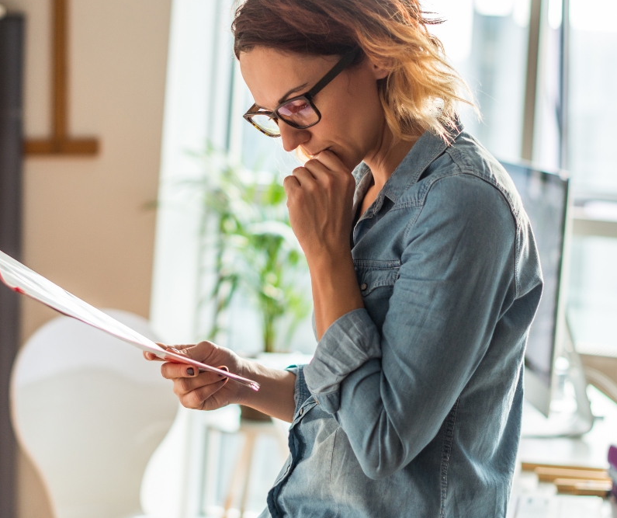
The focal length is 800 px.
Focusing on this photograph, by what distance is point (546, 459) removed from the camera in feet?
5.84

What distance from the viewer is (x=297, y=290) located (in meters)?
2.99

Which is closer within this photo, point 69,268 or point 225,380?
point 225,380

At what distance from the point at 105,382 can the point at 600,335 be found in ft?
6.46

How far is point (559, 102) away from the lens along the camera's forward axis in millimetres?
2867

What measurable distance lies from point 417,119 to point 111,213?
1.92m

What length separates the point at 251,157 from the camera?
10.6 ft

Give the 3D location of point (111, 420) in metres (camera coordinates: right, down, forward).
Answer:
(-0.50, 0.41, 2.03)

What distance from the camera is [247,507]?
3143 millimetres

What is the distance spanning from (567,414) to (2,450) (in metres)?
1.80

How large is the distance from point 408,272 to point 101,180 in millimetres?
2038

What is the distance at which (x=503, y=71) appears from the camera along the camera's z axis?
3061 millimetres

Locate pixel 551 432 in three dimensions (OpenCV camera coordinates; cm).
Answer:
(61, 43, 199)

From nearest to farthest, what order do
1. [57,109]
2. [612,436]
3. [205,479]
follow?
[612,436]
[57,109]
[205,479]

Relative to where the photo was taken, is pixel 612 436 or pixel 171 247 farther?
pixel 171 247

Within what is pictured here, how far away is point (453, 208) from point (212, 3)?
246 centimetres

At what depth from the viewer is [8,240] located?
8.62 ft

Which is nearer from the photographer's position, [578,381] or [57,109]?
[578,381]

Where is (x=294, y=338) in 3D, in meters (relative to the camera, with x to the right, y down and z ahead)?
(-0.06, 0.32, 3.22)

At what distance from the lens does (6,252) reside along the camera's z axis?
266 centimetres

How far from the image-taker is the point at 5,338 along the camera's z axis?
8.60ft

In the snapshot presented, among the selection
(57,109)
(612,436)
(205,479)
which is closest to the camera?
(612,436)

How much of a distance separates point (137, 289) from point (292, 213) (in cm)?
182
